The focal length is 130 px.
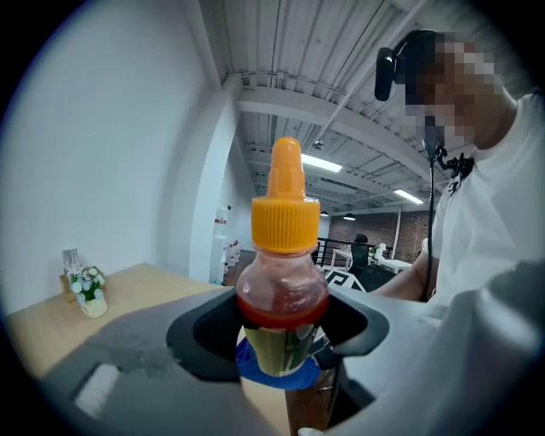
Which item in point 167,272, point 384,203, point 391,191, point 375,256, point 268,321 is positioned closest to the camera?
point 268,321

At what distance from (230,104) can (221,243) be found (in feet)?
5.929

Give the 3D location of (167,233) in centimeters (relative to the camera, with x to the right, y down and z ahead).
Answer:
(-98.9, 12.7, 97.8)

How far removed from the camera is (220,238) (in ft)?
5.829

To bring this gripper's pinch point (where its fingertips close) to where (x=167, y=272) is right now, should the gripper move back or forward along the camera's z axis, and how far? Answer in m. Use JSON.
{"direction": "forward", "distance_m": 0.574}

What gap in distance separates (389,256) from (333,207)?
2.725 metres

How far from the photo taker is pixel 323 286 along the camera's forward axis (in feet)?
0.263

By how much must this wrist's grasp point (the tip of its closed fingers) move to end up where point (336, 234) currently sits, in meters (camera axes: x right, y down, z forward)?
(2.594, 0.566, 4.984)

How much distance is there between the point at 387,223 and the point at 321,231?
8.350 feet

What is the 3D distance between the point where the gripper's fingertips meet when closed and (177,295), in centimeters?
72.2

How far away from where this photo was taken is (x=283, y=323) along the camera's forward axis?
0.067 meters

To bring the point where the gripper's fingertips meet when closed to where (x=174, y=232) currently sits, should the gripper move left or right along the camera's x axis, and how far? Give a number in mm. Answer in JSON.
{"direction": "left", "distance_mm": 926}

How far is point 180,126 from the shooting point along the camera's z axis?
0.823 m

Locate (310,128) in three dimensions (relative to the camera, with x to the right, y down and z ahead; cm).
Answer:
(62.0, -161.1, 193.1)

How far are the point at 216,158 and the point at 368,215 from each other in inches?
218.08

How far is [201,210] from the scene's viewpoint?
44.89 inches

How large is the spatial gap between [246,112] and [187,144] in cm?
140.8

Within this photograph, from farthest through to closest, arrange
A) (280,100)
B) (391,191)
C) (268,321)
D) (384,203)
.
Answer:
(384,203) → (391,191) → (280,100) → (268,321)

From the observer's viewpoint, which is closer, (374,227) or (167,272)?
(167,272)

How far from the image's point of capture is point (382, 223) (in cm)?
398.5

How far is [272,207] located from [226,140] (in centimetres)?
170.4

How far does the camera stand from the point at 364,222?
15.020 ft

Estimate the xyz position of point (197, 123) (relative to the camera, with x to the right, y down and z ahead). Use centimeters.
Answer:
(-78.7, -98.3, 100.1)

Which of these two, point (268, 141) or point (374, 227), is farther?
point (374, 227)

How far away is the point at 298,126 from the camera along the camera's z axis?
1.959 m

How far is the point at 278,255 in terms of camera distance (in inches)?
2.73

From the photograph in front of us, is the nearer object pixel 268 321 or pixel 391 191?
pixel 268 321
